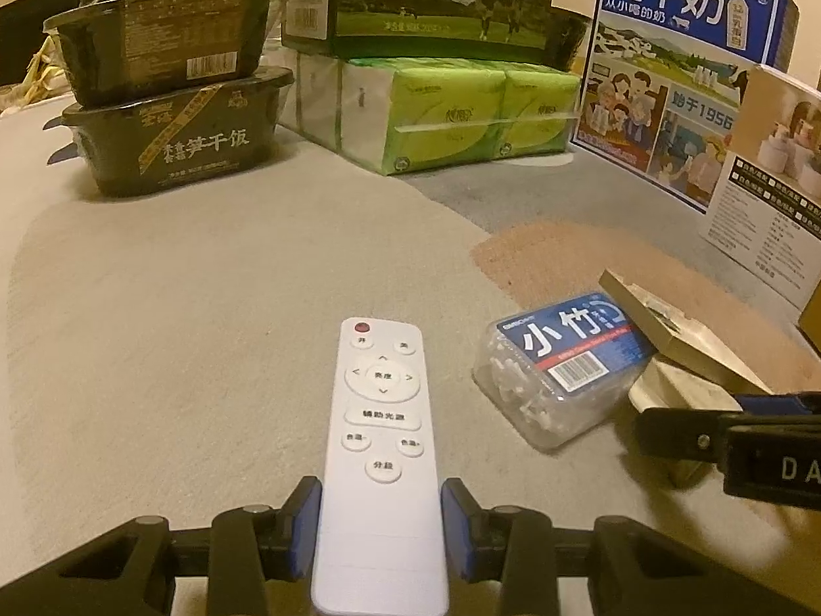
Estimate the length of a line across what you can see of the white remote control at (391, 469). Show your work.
Real size ≈ 3.5 cm
Opposite edges: (325, 469), (436, 469)
Size in pixels = 436 − 325 = 111 px
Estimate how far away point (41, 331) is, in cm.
22.6
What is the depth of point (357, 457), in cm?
15.9
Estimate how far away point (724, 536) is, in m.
0.164
